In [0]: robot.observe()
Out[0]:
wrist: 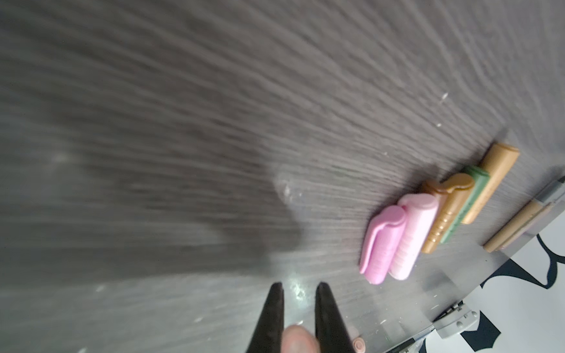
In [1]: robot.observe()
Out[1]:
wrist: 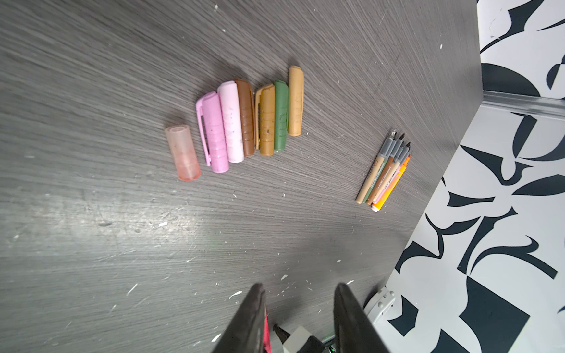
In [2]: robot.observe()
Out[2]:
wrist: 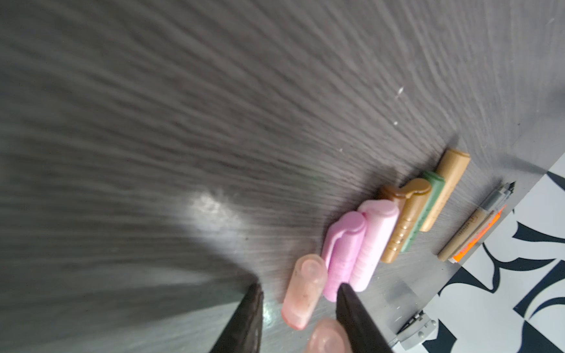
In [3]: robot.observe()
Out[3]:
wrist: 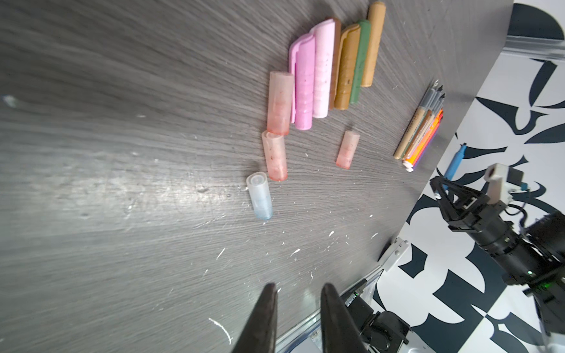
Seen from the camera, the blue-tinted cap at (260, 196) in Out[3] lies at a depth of 160 millimetres.
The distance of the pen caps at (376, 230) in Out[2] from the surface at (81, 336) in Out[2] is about 104 millimetres.
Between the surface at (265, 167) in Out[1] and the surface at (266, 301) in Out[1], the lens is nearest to the surface at (265, 167) in Out[1].
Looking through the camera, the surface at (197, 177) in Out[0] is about 60 millimetres away.
